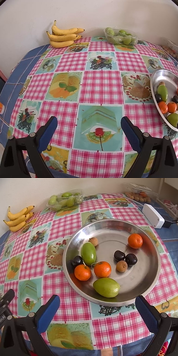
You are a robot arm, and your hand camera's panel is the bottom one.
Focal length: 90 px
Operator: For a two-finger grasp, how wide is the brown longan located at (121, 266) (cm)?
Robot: 2.6cm
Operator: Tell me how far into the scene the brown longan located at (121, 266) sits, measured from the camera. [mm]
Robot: 192mm
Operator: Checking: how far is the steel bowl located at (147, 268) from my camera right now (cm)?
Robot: 20.2cm
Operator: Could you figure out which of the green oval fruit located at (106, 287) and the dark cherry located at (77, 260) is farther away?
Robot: the dark cherry
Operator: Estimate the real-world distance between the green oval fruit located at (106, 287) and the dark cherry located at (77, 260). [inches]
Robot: 3.6in
